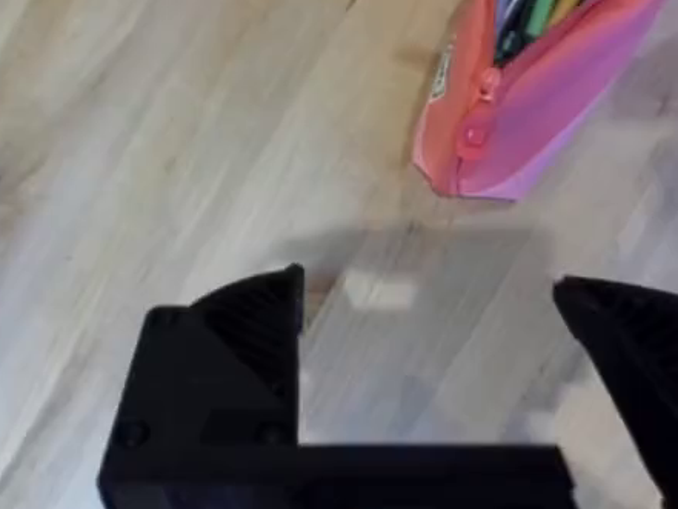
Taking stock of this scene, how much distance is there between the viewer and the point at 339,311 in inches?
14.70

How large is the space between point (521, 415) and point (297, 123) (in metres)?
0.241

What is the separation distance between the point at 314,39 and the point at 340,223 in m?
0.132

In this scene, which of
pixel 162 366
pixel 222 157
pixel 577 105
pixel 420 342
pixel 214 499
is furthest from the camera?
pixel 222 157

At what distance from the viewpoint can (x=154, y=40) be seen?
1.330ft

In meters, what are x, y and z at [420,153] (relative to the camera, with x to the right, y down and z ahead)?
(0.051, -0.064, 0.357)

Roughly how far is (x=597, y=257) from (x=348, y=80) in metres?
0.198

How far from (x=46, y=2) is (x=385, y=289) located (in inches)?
13.38

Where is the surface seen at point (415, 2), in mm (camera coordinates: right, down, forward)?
(52, -172, 386)

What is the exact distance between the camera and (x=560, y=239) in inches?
14.30

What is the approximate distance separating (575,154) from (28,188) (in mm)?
386

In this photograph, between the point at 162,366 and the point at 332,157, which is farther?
the point at 332,157

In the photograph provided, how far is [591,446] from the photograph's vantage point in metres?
0.352

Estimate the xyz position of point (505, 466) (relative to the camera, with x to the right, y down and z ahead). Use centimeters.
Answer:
(3.0, 3.9, 10.4)

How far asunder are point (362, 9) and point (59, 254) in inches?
10.97

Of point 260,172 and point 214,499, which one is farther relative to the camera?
point 260,172

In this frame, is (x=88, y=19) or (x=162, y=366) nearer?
(x=162, y=366)

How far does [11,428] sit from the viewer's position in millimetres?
392

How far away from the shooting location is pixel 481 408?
0.359 metres

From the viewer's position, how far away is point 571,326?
0.637ft

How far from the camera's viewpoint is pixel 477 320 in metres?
0.364

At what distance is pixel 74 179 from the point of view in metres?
0.403

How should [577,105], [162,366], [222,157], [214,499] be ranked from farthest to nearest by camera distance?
[222,157], [577,105], [162,366], [214,499]
